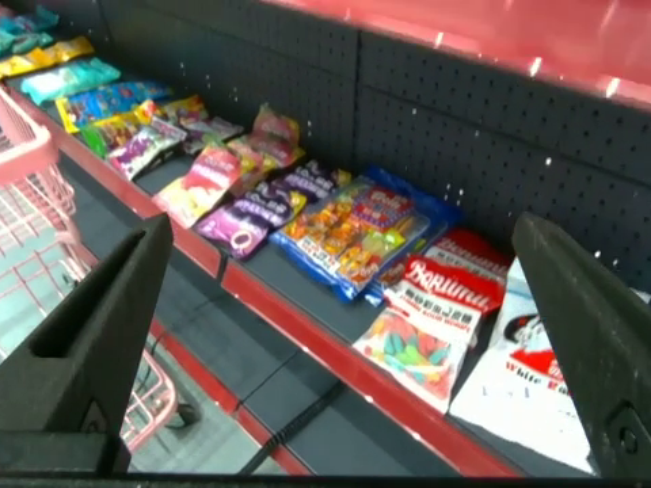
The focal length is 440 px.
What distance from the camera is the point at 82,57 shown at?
3.948 ft

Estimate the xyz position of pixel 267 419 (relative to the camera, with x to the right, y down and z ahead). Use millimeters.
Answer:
(-115, 356, 903)

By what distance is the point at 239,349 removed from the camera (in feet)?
3.310

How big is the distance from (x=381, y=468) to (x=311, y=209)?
0.503m

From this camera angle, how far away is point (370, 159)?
2.503 feet

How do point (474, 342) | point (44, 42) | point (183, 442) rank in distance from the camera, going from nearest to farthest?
point (474, 342) → point (183, 442) → point (44, 42)

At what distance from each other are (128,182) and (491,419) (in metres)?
0.673

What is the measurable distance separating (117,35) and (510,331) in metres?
1.145

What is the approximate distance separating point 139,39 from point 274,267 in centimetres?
77.7

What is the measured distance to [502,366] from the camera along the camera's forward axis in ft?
1.637

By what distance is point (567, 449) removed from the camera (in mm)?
456

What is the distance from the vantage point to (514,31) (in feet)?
0.746

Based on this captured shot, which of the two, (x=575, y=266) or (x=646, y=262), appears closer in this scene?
(x=575, y=266)

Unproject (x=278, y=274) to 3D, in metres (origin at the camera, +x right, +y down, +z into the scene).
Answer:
(-0.064, 0.043, 0.624)

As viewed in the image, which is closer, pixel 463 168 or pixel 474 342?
pixel 474 342

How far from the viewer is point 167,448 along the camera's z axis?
3.155ft

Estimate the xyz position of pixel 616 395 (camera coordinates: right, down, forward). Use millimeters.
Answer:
(54, 28, 85)

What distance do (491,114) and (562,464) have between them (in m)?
0.407

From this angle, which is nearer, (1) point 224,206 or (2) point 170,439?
(1) point 224,206

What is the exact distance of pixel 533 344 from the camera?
50.7 centimetres

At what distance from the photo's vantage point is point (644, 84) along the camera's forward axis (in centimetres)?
20.2

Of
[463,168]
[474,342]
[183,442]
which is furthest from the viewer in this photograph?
[183,442]

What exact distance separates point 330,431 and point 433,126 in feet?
1.979
